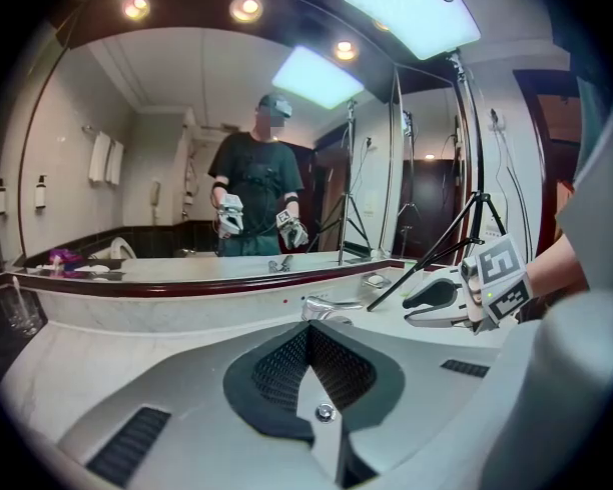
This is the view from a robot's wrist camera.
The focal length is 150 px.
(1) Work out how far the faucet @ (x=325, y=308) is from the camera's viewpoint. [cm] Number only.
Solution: 28.9
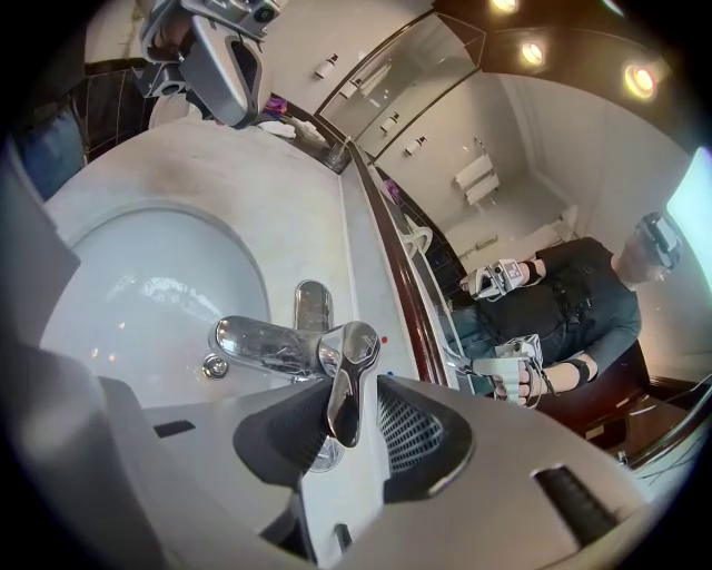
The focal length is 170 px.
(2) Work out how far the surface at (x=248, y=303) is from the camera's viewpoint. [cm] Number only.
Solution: 22.4
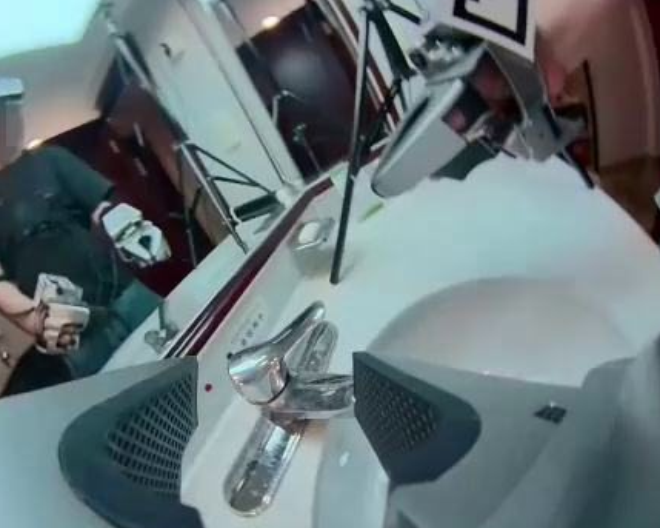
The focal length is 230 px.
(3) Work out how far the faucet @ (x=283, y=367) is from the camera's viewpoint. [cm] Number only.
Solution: 22.7
